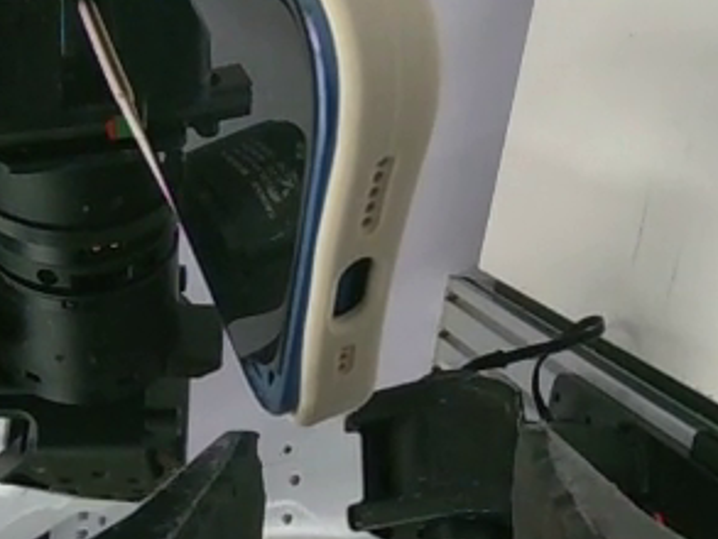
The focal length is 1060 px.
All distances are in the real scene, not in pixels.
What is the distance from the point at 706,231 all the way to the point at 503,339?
0.215 meters

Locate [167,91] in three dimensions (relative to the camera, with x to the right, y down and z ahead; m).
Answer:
(-0.041, -0.038, 0.232)

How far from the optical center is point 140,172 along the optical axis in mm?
278

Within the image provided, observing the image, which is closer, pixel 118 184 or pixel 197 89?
pixel 197 89

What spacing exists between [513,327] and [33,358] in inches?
16.49

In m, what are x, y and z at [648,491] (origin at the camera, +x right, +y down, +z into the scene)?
(0.142, 0.109, 0.510)

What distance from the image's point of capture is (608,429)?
0.541 meters

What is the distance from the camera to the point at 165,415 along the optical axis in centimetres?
34.5

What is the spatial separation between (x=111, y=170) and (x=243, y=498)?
0.167 metres

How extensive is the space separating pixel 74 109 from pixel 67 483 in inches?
6.16

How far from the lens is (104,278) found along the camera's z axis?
295mm

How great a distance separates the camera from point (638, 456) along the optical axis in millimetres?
517

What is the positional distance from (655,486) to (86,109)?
14.25 inches

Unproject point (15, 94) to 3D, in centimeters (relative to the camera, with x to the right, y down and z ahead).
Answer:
(-7.4, -3.8, 23.4)

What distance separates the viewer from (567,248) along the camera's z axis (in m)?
0.627

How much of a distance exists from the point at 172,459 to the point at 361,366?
210 millimetres

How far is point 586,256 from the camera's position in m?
0.604

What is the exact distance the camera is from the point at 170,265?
0.311m

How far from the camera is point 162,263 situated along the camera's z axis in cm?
30.6
